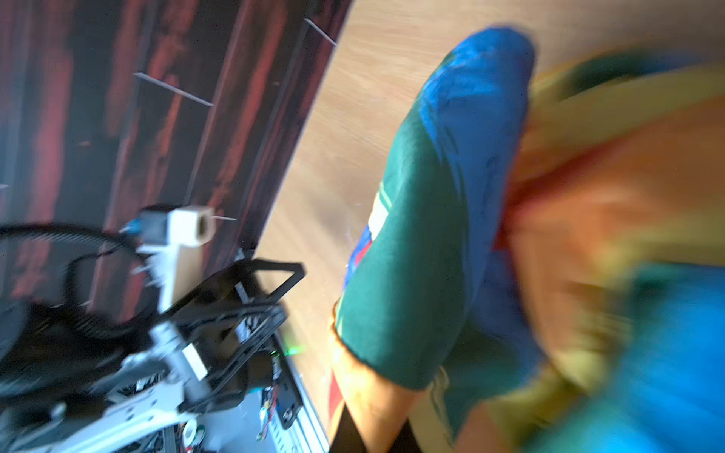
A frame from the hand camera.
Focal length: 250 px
distance from the spot at pixel 319,217 to the spot at pixel 191,127 (centimeters) = 30.4
nearest pick (the spot at pixel 332,425, the spot at pixel 191,127) = spot at pixel 332,425
camera range gap the spot at pixel 290,199 over the spot at pixel 319,217 (centimeters) = 7.2
farther of the spot at pixel 293,72 and the spot at pixel 122,147 = spot at pixel 293,72
